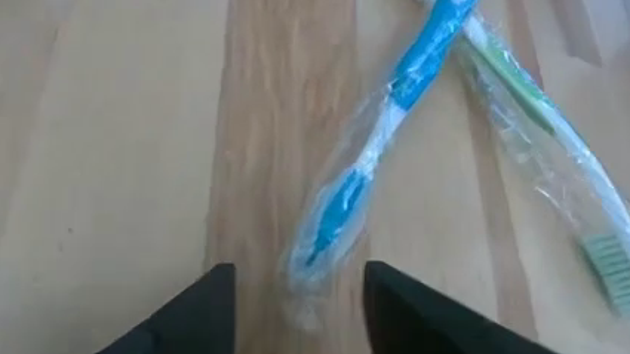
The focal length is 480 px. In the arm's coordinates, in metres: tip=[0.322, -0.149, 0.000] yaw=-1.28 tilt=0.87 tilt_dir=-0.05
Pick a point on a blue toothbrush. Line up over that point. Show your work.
Blue toothbrush: at (399, 102)
Going straight down, the gripper lands at: (286, 291)
Gap right in the picture: about 0.034 m
Gap up in the picture: about 0.059 m
Picture right, in the arm's axes = (cos(yaw), sin(yaw)) = (cos(-1.28), sin(-1.28)) = (0.287, -0.958)
Picture up, in the arm's axes = (-sin(yaw), cos(yaw)) = (0.958, 0.287)
Move = gap right * picture right + gap up * picture up = 0.034 * (0.287, -0.958) + 0.059 * (0.958, 0.287) = (0.066, -0.016) m
Goal = tip + move = (0.322, -0.149) + (0.066, -0.016) = (0.388, -0.165) m
Distance to move = sqrt(0.066^2 + (-0.016)^2) = 0.068 m
Lined up already (within 0.02 m)? 0.068 >= 0.02, so no
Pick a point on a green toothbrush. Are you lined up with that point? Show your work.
Green toothbrush: at (624, 276)
Going straight down, the gripper lands at: (286, 291)
Gap right in the picture: about 0.125 m
Gap up in the picture: about 0.016 m
Picture right, in the arm's axes = (cos(yaw), sin(yaw)) = (cos(-1.28), sin(-1.28)) = (0.287, -0.958)
Picture up, in the arm's axes = (-sin(yaw), cos(yaw)) = (0.958, 0.287)
Move = gap right * picture right + gap up * picture up = 0.125 * (0.287, -0.958) + 0.016 * (0.958, 0.287) = (0.051, -0.115) m
Goal = tip + move = (0.322, -0.149) + (0.051, -0.115) = (0.373, -0.264) m
Distance to move = sqrt(0.051^2 + (-0.115)^2) = 0.126 m
Lined up (within 0.02 m)? 0.126 >= 0.02, so no
